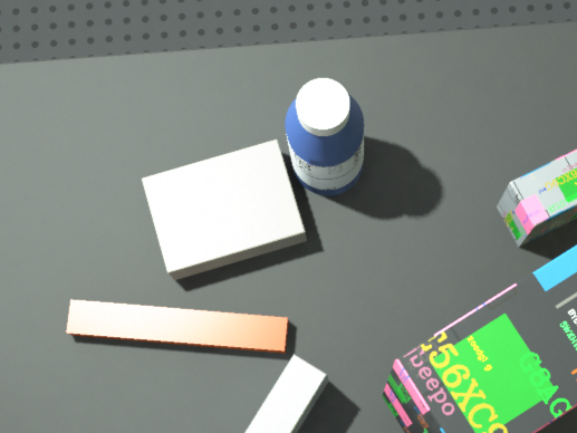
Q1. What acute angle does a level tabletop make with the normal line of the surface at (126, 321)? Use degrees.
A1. 90°

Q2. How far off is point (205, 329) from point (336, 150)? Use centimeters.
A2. 14.7 centimetres

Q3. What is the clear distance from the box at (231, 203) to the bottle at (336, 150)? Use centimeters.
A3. 0.5 centimetres

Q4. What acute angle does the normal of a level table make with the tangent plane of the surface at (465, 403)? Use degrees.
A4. 90°

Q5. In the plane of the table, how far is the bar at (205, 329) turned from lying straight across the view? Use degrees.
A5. 6°

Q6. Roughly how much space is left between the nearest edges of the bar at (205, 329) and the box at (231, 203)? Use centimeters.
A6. 2.0 centimetres

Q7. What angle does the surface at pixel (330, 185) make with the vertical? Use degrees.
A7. 0°

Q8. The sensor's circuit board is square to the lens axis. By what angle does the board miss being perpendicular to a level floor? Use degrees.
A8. 76°

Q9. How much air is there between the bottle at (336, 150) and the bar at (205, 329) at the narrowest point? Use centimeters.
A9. 8.7 centimetres

